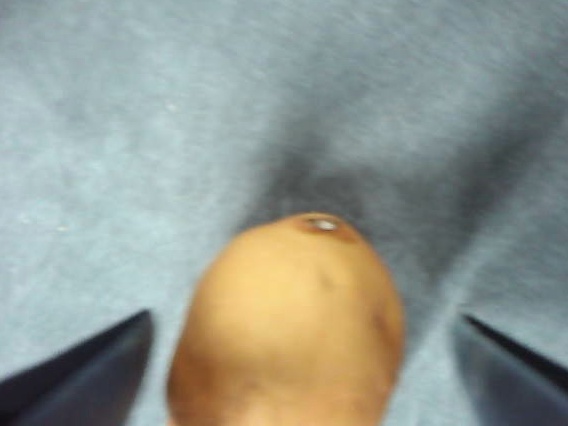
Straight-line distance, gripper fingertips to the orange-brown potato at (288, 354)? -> roughly 0.039 metres
